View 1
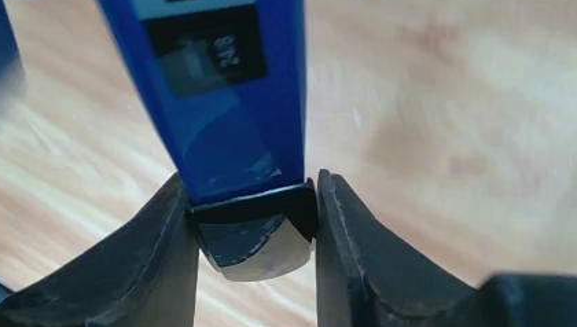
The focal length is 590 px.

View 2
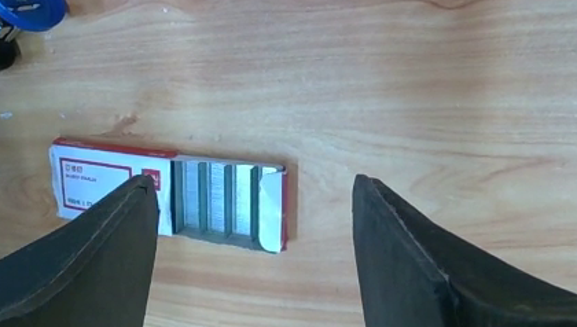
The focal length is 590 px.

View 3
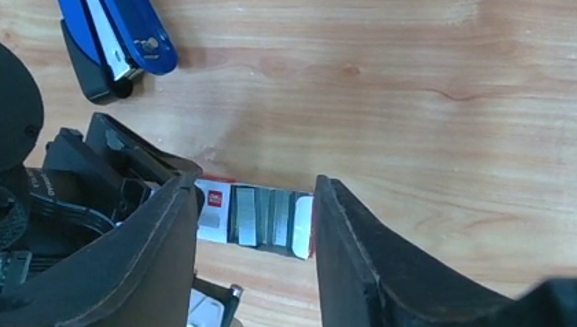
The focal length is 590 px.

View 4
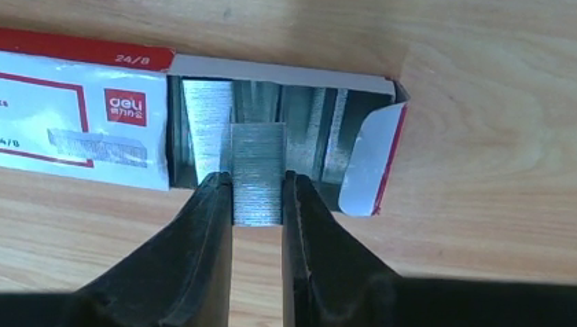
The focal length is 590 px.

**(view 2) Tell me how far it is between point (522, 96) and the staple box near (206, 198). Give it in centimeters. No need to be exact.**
14 cm

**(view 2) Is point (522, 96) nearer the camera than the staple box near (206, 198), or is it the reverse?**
Point (522, 96)

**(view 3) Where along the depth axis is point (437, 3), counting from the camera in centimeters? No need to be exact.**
32 cm

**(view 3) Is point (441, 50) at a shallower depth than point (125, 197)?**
No

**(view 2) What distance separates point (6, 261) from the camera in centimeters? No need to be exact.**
9 cm

